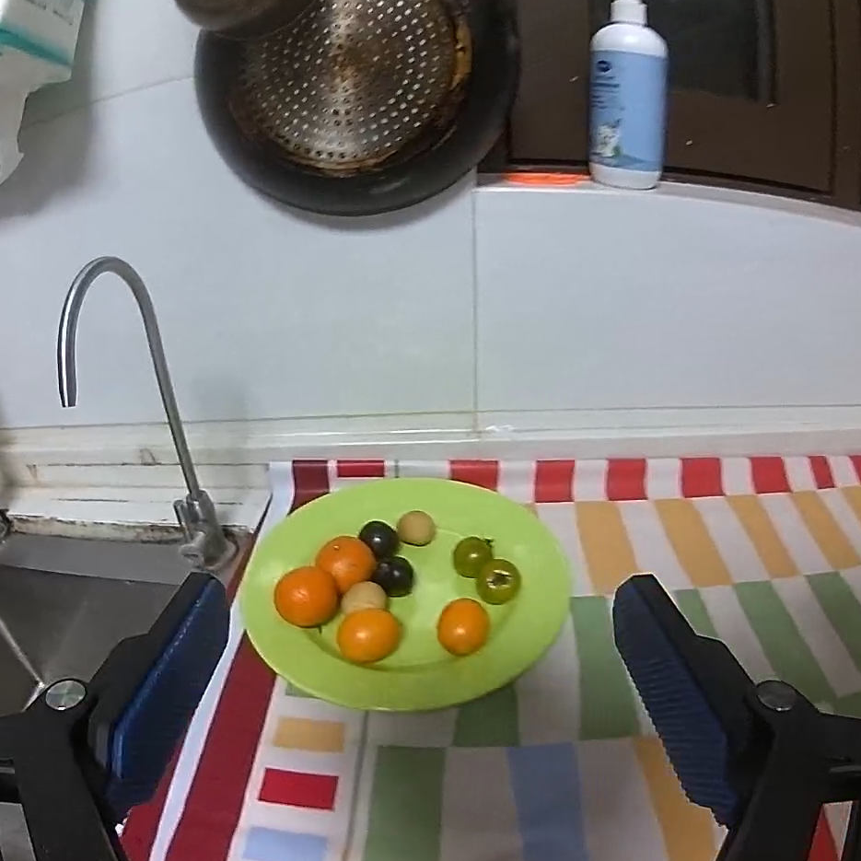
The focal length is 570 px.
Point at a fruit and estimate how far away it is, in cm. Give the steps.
Location: (307, 595)
Endpoints: (274, 600), (338, 593)
Apparent span = sqrt((338 - 274)^2 + (600 - 593)^2) = 64 px
Physical span ≈ 4.0 cm
Distance from the camera = focal length * physical span / apparent span = 570 * 4.0 / 64 = 35.6 cm
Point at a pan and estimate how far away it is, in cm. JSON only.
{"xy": [368, 105], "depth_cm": 31.7}
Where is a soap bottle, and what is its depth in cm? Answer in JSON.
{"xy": [629, 55], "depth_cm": 32.8}
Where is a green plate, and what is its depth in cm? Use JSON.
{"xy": [419, 674], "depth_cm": 30.5}
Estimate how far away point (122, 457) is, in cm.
49.0
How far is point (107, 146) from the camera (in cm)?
36.1
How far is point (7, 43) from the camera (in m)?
0.220
